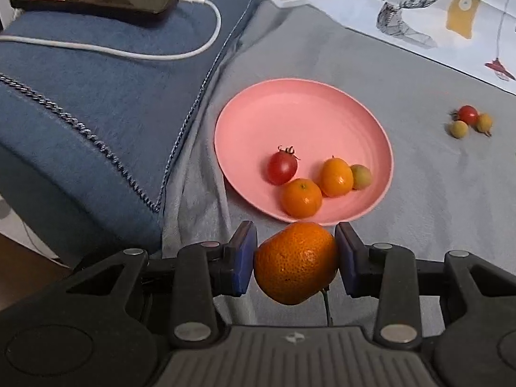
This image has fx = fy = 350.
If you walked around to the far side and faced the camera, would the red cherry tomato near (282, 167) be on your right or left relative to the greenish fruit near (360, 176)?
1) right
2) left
1)
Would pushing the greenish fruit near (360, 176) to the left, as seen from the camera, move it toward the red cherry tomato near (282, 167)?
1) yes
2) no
1)
